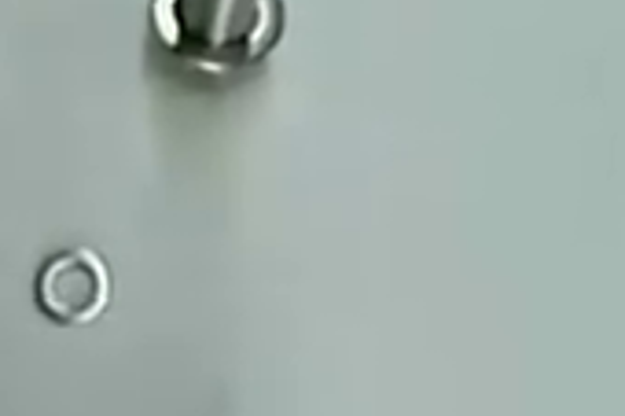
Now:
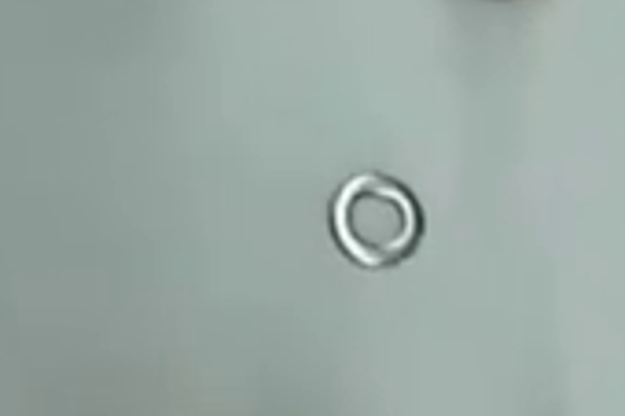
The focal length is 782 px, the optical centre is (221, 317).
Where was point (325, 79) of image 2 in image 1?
[46, 167]
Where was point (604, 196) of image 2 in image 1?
[284, 266]
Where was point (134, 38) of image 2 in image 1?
out of view
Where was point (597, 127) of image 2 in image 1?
[287, 204]
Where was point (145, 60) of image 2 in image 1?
out of view
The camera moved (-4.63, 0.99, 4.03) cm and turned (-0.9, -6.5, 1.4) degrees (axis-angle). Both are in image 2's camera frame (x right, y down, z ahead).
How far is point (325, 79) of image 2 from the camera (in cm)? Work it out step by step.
Match in image 1: (46, 167)
Lens distortion: too large to triangulate
Depth ≈ 16.2 cm
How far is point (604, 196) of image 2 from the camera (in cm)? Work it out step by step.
Match in image 1: (284, 266)
Lens distortion: too large to triangulate
Depth ≈ 15.7 cm
